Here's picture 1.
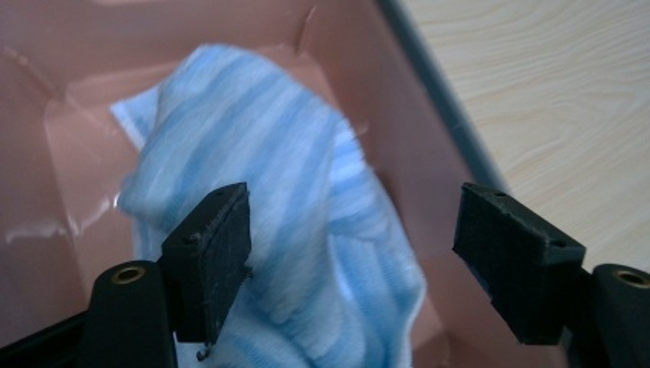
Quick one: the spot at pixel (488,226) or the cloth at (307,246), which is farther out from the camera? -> cloth at (307,246)
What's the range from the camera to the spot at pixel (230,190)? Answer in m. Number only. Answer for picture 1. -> 0.094
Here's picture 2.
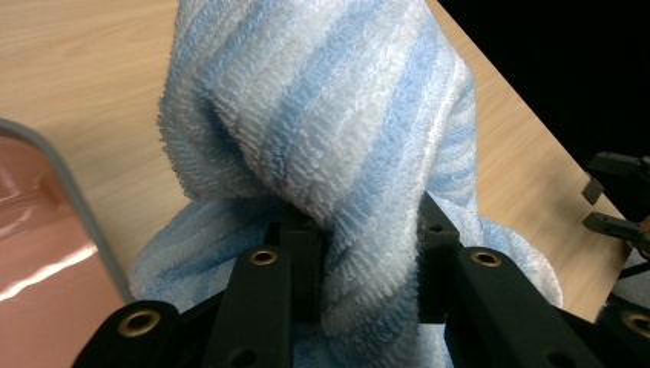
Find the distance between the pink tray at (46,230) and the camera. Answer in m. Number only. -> 0.223
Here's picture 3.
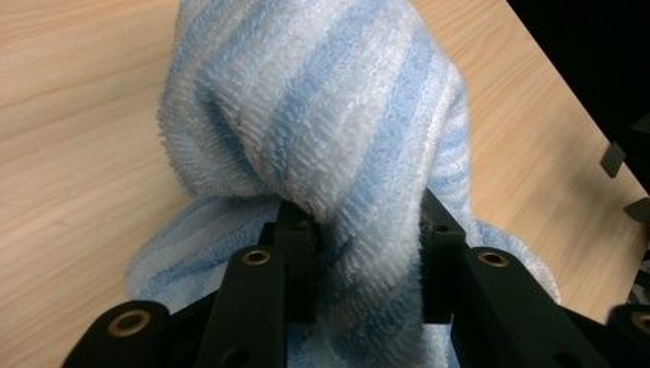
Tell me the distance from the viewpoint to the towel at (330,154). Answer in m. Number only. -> 0.076
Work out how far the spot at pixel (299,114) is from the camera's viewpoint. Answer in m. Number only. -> 0.077
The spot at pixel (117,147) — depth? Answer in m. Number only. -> 0.173
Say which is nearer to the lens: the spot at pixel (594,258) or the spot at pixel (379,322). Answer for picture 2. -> spot at pixel (379,322)
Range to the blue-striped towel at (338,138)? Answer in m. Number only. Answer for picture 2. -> 0.074
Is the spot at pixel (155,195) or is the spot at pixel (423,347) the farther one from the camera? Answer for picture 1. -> spot at pixel (423,347)
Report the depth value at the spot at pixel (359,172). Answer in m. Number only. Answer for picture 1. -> 0.177
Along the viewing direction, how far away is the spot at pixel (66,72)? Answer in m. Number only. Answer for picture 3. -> 0.173
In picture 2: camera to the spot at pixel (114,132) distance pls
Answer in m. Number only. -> 0.266
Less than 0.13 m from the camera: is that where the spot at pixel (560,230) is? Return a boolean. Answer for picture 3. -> False
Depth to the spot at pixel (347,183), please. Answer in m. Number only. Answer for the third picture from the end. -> 0.175
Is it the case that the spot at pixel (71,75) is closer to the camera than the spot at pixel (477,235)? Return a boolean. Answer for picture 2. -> False
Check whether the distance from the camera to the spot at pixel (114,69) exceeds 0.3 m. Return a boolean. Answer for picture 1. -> False
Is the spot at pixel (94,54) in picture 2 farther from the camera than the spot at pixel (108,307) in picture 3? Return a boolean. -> True
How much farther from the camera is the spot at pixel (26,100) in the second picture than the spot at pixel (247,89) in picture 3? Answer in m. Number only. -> 0.175
